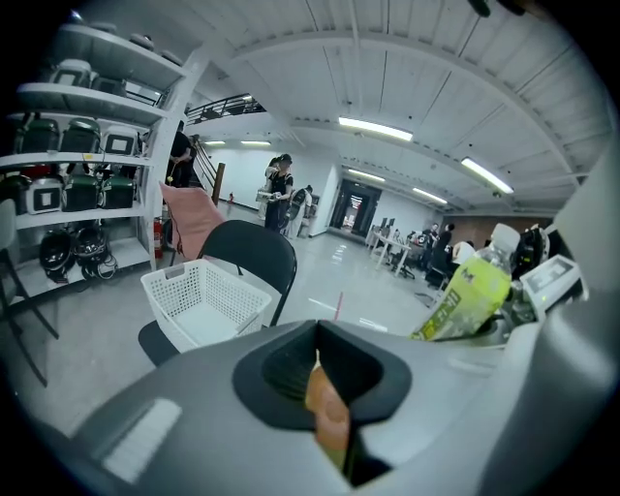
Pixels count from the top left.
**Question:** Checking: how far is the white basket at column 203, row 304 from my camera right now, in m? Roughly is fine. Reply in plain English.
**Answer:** 0.5 metres.

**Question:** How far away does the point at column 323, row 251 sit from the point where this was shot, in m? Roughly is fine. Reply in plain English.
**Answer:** 3.4 metres or so.

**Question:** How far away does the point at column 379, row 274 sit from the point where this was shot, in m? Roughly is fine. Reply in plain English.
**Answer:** The point at column 379, row 274 sits about 2.9 metres away.

